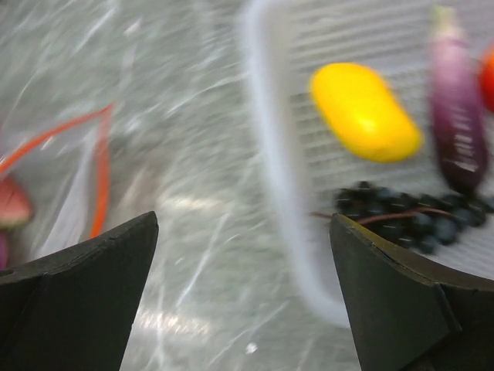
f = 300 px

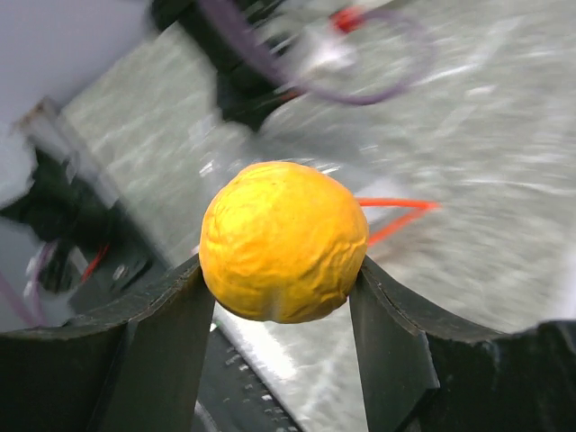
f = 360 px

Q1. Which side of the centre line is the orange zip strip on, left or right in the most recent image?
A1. Right

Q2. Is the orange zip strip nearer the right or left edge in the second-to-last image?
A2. Left

